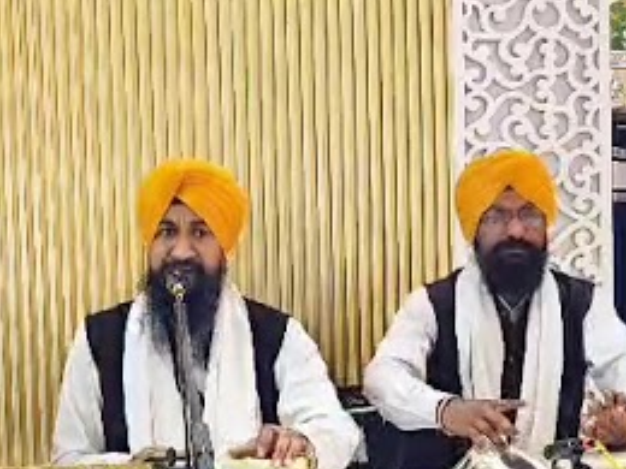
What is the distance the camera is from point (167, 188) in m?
3.83

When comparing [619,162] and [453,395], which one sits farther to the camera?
[619,162]

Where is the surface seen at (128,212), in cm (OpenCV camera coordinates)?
(-55, -7, 447)

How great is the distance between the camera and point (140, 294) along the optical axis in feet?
13.0

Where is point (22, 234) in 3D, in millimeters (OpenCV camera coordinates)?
(-862, -1, 4414)

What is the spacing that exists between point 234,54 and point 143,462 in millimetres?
1693

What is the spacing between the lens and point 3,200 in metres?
4.39

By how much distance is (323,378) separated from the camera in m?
3.90

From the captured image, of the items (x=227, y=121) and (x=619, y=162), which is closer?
(x=227, y=121)

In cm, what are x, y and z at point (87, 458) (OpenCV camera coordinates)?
(-58, 57, 379)

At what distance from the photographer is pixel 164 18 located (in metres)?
4.47

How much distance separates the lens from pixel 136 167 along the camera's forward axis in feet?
14.7

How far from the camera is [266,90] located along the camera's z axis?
14.8 ft

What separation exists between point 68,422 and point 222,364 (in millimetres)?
430

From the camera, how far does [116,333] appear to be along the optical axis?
3.88m

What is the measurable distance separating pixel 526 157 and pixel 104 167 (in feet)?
4.16

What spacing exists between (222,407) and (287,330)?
27 centimetres

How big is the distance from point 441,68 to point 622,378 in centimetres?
114

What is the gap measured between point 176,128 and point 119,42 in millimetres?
308

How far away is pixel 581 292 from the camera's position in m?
4.01
